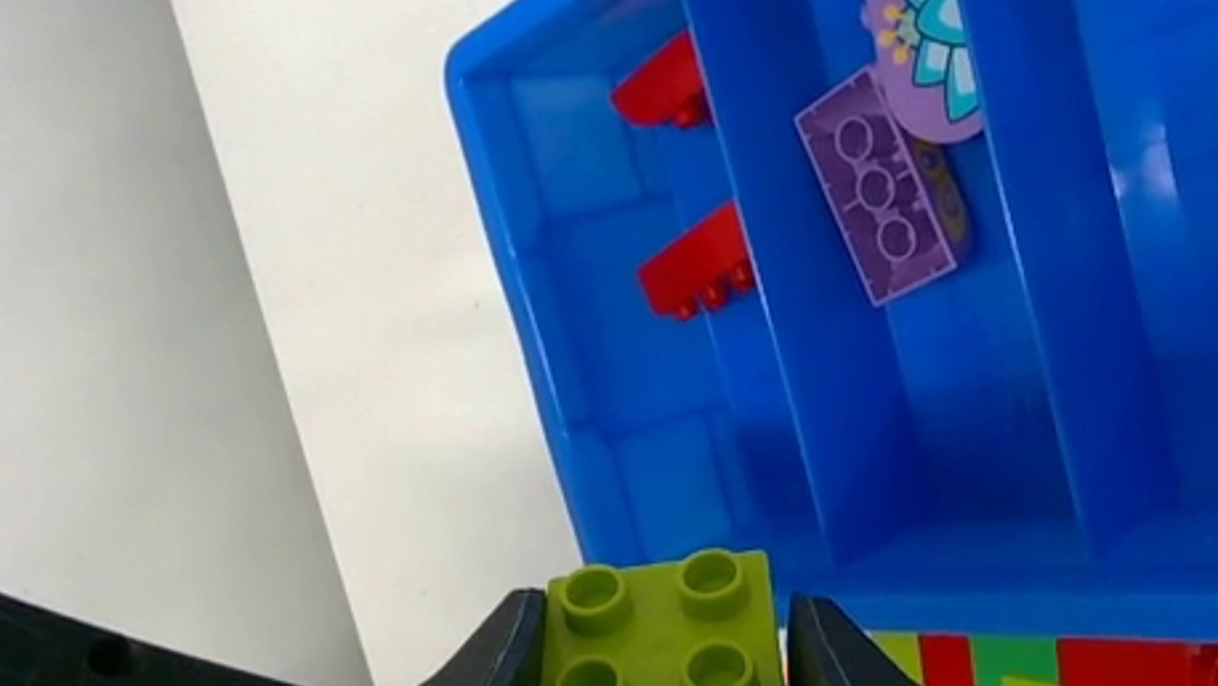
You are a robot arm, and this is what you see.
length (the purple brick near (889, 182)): 6.3 cm.
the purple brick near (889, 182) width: 3.6 cm.
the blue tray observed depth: 28.1 cm.
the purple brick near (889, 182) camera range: 30.6 cm.
